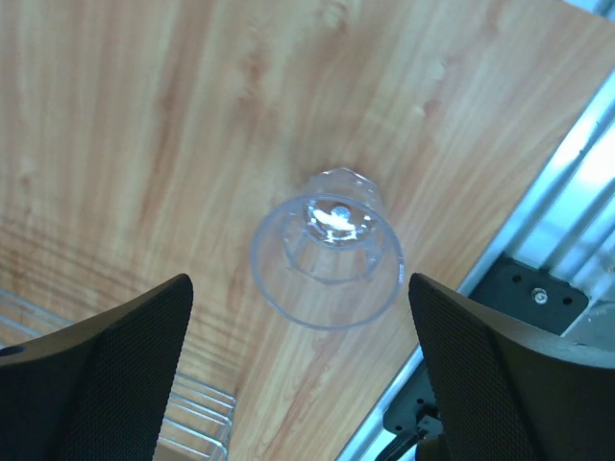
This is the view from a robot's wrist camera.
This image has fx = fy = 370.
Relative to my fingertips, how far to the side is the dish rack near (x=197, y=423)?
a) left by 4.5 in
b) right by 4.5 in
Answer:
a
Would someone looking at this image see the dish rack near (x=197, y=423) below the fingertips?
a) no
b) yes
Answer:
b
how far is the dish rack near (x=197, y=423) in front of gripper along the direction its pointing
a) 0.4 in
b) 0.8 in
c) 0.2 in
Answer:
b
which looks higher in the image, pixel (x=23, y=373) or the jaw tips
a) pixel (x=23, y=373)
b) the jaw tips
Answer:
b
